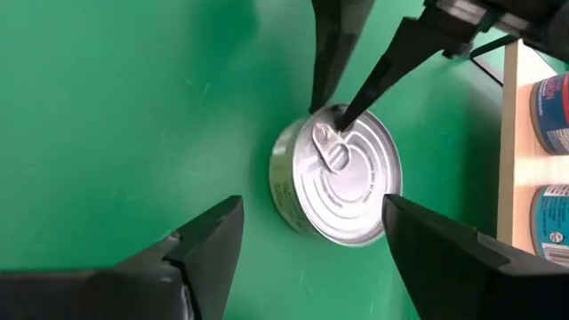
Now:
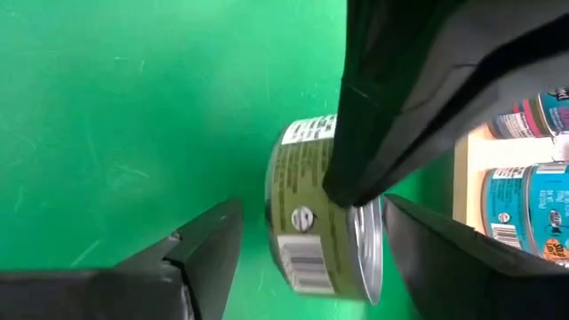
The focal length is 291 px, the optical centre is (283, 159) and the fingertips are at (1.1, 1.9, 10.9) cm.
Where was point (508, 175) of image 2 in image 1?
[562, 193]
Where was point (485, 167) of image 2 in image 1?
[535, 186]
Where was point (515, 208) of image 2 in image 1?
[567, 227]
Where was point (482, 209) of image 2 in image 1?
[531, 228]
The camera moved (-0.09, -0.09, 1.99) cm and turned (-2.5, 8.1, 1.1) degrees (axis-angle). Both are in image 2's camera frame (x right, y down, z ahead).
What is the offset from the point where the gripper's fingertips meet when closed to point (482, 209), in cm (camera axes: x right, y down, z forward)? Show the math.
In image 1: (531, 228)
Lens distortion: small
Without the rotation = (531, 228) rotated by (2.5, -8.1, -1.1) degrees = (467, 205)
Parallax in x = 467 - 482 = -15 px
Pixels from centre = 467 - 283 = 184 px
Depth = (focal length * move right - pixels from centre * move ahead) / parallax = (291 * (-0.09) - 184 * 1.99) / (-15) = (-26.19 - 366.16) / (-15) = -392.35 / (-15) = 26.2 cm
Right of the camera ≈ 18.2 cm
Down from the camera ≈ 4.5 cm
Offset = (right, down, depth) - fingertips = (18.2, 4.5, 26.2) - (1.1, 1.9, 10.9) = (17.1, 2.6, 15.3) cm
Between the fingers? no
